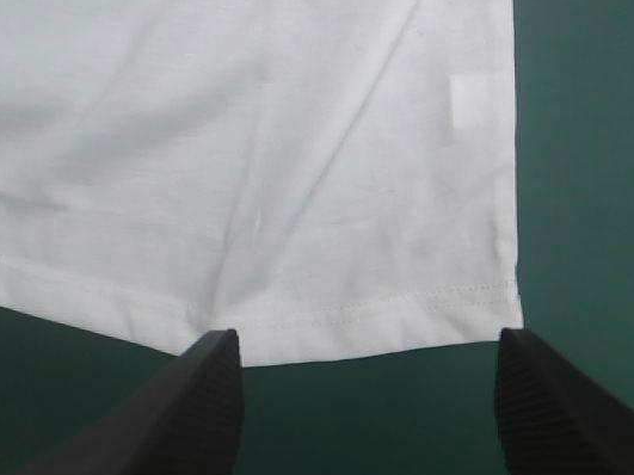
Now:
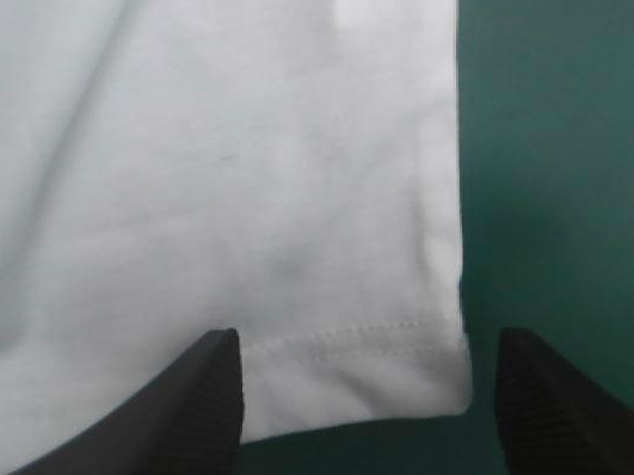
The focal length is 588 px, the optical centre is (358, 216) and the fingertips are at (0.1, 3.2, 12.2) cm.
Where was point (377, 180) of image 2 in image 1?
[470, 208]
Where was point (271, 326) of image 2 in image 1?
[408, 285]
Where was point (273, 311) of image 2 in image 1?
[410, 276]
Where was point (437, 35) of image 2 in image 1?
[506, 133]
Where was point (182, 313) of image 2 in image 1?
[359, 274]
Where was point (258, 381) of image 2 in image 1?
[398, 317]
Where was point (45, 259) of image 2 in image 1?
[293, 240]
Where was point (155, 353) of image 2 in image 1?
[342, 297]
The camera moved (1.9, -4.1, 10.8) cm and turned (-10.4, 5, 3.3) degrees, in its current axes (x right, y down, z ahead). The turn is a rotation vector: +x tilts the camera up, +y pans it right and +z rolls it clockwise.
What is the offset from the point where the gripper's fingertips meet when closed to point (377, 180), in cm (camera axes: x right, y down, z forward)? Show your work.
Same point in image 1: (470, 208)
Lens distortion: small
With the camera's turn undone = (470, 208) rotated by (10.4, -5, -3.3) degrees = (415, 96)
Disparity in y = 96 − 180 = -84 px
Pixels from centre = 96 − 216 = -120 px
Depth = (focal length × move down − pixels from centre × move ahead) ÷ disparity = (588 × (-4.1) − (-120) × 10.8) ÷ (-84) = (-2410.8 − (-1296)) ÷ (-84) = -1114.8 ÷ (-84) = 13.3 cm
Right of the camera = (x − centre x) × depth ÷ focal length = (377 − 358) × 13.3 ÷ 588 = 0.4 cm
Down from the camera = (y − centre y) × depth ÷ focal length = (180 − 216) × 13.3 ÷ 588 = -0.8 cm
From the fingertips = (right, down, depth) − fingertips = (0.4, -0.8, 13.3) − (0.1, 3.2, 12.2) = (0.3, -4.0, 1.1) cm
If I closed now, would that point be between the fingertips? no
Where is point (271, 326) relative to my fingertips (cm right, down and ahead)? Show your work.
Same point in image 1: (408, 285)
Lens distortion: small
With the camera's turn undone = (408, 285) rotated by (10.4, -5, -3.3) degrees = (357, 176)
Disparity in y = 176 − 326 = -150 px
Pixels from centre = 176 − 216 = -40 px
Depth = (focal length × move down − pixels from centre × move ahead) ÷ disparity = (588 × (-4.1) − (-40) × 10.8) ÷ (-150) = (-2410.8 − (-432)) ÷ (-150) = -1978.8 ÷ (-150) = 13.2 cm
Right of the camera = (x − centre x) × depth ÷ focal length = (271 − 358) × 13.2 ÷ 588 = -2.0 cm
Down from the camera = (y − centre y) × depth ÷ focal length = (326 − 216) × 13.2 ÷ 588 = 2.5 cm
From the fingertips = (right, down, depth) − fingertips = (-2.0, 2.5, 13.2) − (0.1, 3.2, 12.2) = (-2.1, -0.7, 1.0) cm
If I closed now, would that point be between the fingertips? maybe
